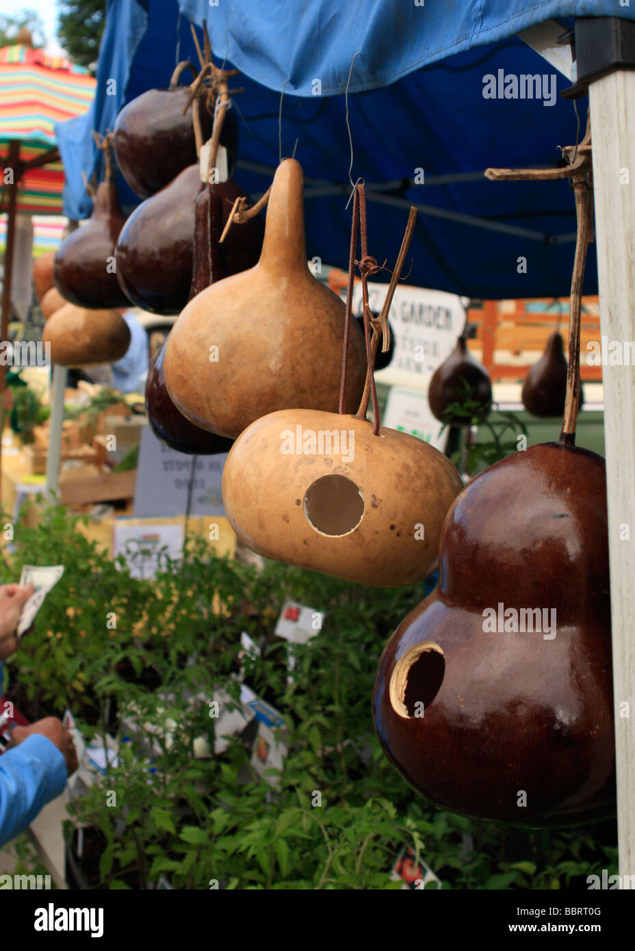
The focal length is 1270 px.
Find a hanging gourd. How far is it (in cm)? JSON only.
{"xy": [515, 634], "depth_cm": 97.9}
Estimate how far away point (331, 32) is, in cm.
120.0
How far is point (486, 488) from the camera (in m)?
1.009
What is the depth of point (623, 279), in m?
0.940
